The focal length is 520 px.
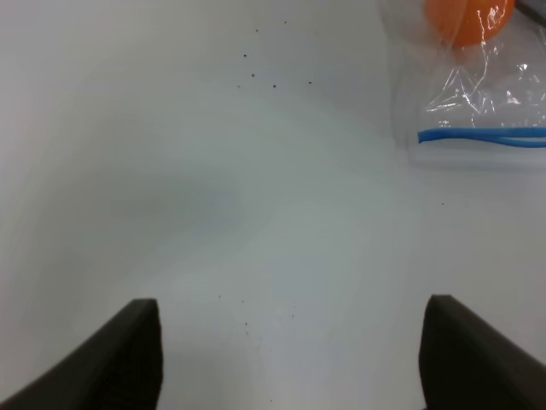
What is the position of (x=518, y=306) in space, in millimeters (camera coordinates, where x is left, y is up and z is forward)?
(-156, -66, 332)

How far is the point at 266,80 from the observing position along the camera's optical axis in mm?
350

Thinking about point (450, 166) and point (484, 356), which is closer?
point (484, 356)

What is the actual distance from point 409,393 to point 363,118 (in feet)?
0.58

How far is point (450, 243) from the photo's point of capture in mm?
337

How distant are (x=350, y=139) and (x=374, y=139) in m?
0.02

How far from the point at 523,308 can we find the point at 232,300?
0.603 feet

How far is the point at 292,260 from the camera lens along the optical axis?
331mm

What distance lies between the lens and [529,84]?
1.162 ft

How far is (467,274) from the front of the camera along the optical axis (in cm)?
33.4

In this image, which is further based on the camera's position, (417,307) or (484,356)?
(417,307)

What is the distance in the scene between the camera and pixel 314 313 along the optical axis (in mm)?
325

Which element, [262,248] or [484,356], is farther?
[262,248]

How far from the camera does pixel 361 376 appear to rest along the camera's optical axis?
1.048ft

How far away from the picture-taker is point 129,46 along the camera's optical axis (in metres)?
0.35

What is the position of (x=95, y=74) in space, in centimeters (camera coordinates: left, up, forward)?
(11.7, 8.4, 34.7)

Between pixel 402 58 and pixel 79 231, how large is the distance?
0.793 ft

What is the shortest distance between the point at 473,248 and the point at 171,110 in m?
0.22

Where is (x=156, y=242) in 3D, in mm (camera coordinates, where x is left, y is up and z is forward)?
(73, -25, 329)

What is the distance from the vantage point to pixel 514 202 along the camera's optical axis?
13.52 inches

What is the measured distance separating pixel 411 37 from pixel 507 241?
5.95 inches
